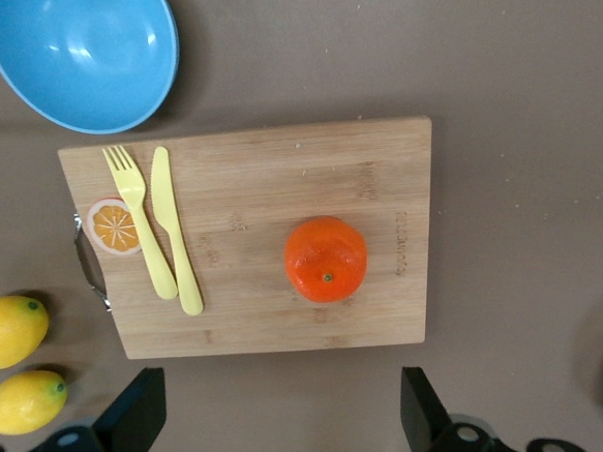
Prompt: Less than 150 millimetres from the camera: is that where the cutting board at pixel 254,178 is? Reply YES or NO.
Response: NO

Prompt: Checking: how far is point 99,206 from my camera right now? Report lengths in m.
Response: 0.373 metres

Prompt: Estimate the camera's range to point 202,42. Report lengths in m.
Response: 0.330 metres

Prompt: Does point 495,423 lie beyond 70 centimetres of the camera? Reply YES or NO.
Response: NO

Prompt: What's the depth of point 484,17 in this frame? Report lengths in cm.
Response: 31.6 centimetres

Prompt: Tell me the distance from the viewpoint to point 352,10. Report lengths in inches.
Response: 12.5 inches

